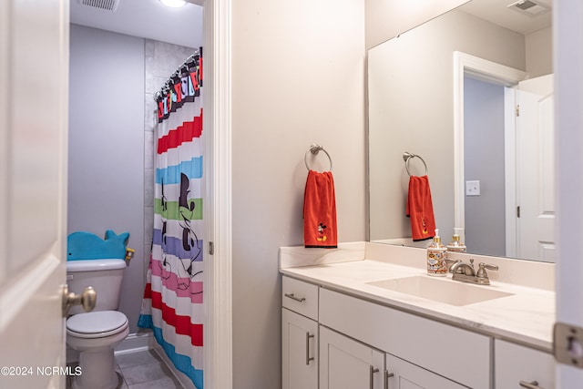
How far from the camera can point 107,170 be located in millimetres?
2848

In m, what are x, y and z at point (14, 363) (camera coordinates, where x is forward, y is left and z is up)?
(0.40, 0.29, -0.18)

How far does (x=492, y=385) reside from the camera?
924mm

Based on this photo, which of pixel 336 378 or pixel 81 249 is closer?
pixel 336 378

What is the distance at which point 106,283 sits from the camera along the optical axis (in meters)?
2.59

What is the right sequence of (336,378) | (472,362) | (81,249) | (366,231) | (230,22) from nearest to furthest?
(472,362) → (336,378) → (230,22) → (366,231) → (81,249)

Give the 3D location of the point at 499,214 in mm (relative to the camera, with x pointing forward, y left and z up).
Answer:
(1504, -835, -80)

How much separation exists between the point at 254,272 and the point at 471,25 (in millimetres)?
1439

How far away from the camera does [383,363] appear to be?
121 centimetres

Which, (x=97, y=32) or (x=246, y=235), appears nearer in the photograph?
(x=246, y=235)

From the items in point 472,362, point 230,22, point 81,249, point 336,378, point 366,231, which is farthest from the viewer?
point 81,249

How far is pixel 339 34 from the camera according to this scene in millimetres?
2016

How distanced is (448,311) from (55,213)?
98 cm

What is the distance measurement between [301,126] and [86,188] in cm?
183

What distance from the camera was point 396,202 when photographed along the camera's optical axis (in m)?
1.96

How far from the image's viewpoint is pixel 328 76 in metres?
1.97

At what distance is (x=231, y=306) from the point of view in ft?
5.39

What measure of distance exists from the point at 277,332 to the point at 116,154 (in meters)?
1.95

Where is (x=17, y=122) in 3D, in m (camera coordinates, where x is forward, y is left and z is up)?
(0.41, 0.30, 0.08)

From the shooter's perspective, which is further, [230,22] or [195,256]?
[195,256]

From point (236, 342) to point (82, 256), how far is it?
1.65 meters

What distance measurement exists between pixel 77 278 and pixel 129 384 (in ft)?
2.55

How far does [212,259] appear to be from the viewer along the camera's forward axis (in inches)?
63.6
